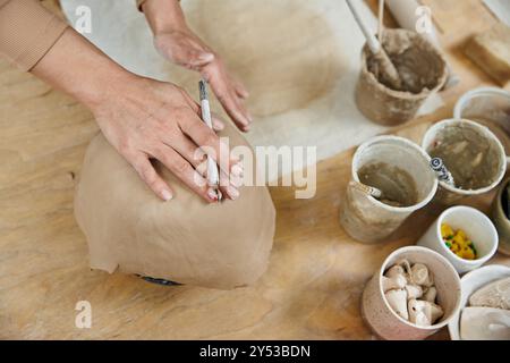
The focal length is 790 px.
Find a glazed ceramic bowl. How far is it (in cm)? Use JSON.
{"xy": [390, 317], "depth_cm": 82.9}
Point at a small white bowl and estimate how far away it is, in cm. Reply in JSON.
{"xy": [473, 231], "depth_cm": 91.0}
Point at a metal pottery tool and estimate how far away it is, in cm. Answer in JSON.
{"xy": [209, 121], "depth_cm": 81.8}
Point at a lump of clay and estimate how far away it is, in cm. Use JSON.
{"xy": [170, 224], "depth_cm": 79.5}
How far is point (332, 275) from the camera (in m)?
0.93
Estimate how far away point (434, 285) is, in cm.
87.0
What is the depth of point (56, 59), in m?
0.81
